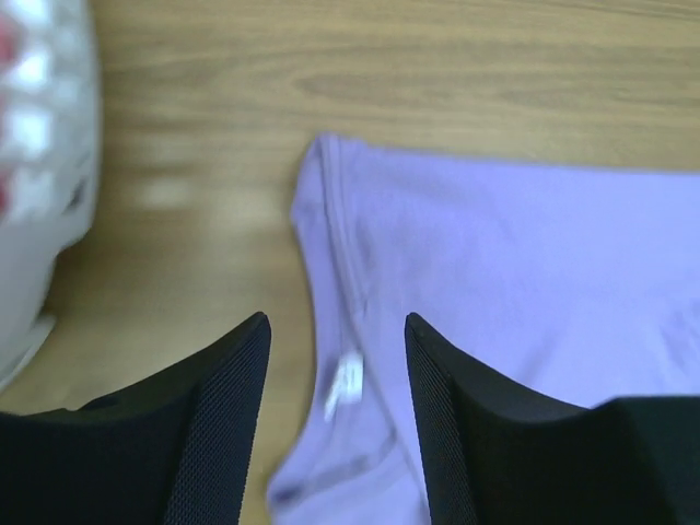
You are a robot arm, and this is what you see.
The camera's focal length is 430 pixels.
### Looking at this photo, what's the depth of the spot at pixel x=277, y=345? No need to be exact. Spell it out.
Twenty-five centimetres.

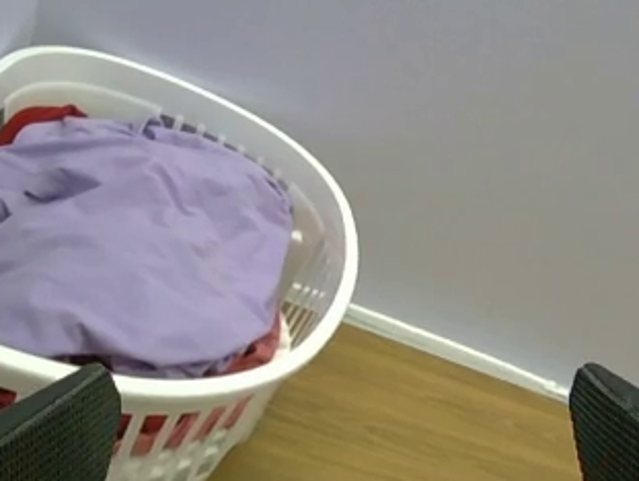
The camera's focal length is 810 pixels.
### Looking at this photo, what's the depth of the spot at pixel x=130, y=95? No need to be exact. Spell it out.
Seventy-seven centimetres.

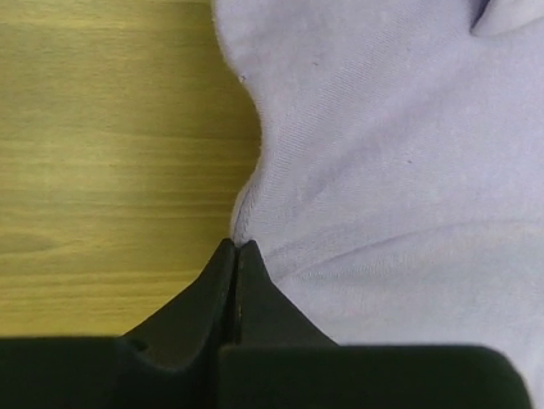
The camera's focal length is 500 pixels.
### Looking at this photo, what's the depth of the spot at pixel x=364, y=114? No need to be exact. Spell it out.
Eighteen centimetres.

